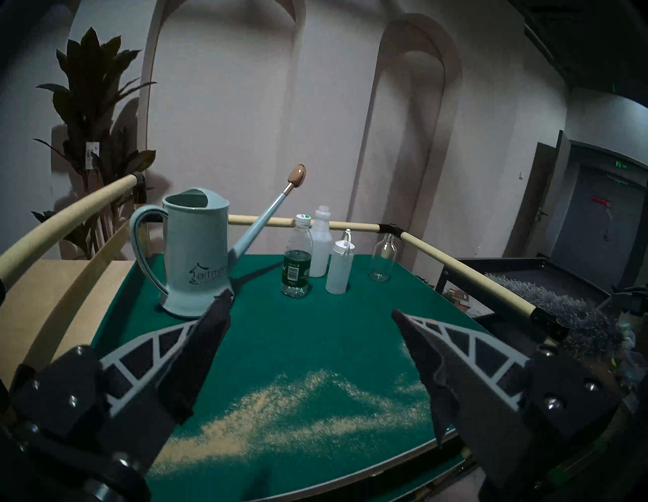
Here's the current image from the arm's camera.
As seen in the photo, which lies farther from the camera: the shelf located at x=315, y=333 or the surface at x=186, y=111?

surface at x=186, y=111

When you look at this photo, can you tell me which of the two, the surface at x=275, y=283 or the surface at x=434, y=151, is positioned farther away from the camera that took it?

surface at x=434, y=151

What distance separates the surface at x=367, y=196 from the shelf located at x=315, y=333, in metres?

1.68

I want to know how far the surface at x=292, y=146 is from the camera. Report lengths in metres.

1.42

